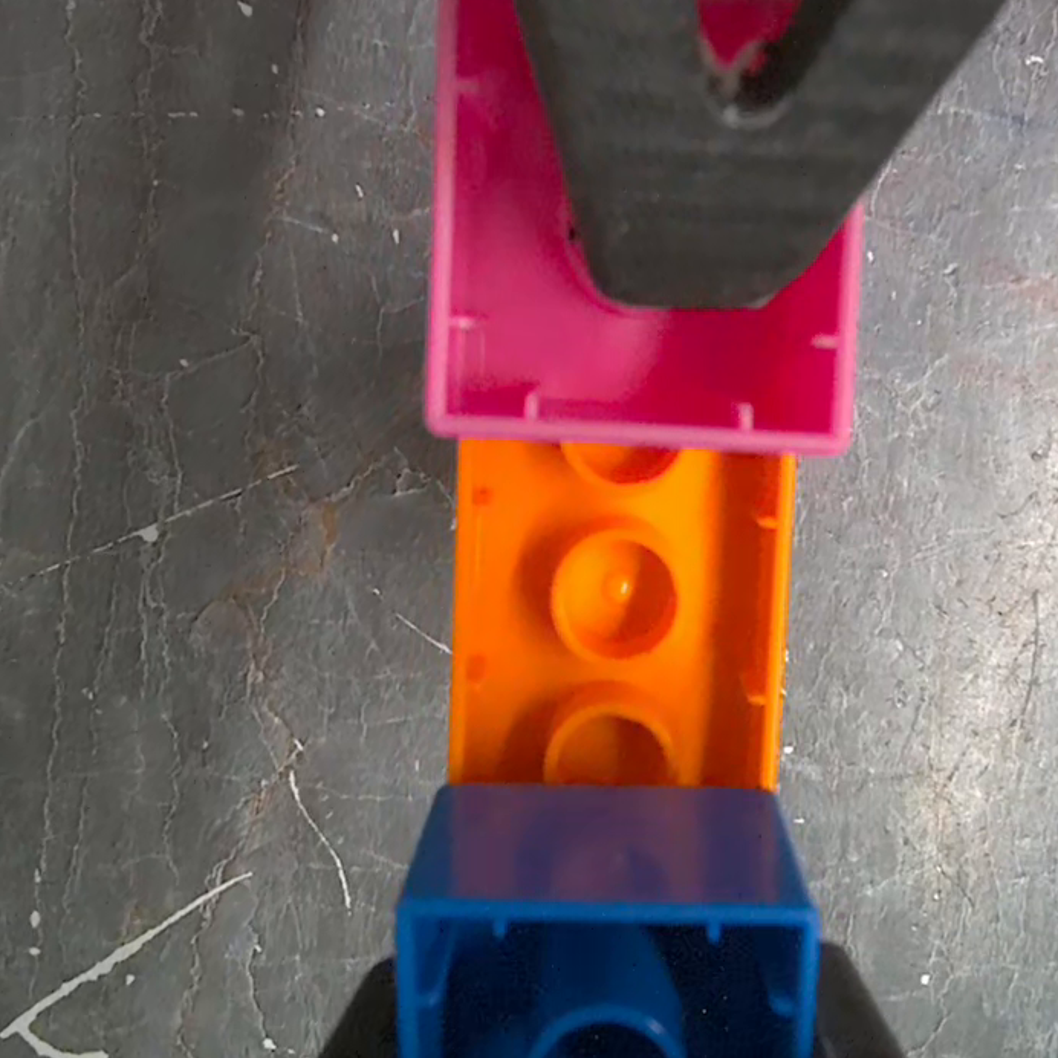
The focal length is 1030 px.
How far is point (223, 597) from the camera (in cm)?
22.9
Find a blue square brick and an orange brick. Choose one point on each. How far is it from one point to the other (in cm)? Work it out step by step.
Blue square brick: pixel (603, 919), depth ≈ 7.8 cm
Orange brick: pixel (624, 549), depth ≈ 9.8 cm
Difference across the image ≈ 2.5 cm
Depth difference = 9.8 - 7.8 = 2.0 cm
Total distance = √(difference across the image² + depth difference²) = √(2.5² + 2.0²) = 3.2 cm
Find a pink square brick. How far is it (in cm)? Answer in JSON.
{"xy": [552, 364], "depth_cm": 8.5}
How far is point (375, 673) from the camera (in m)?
0.23
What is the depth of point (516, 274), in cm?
8.4
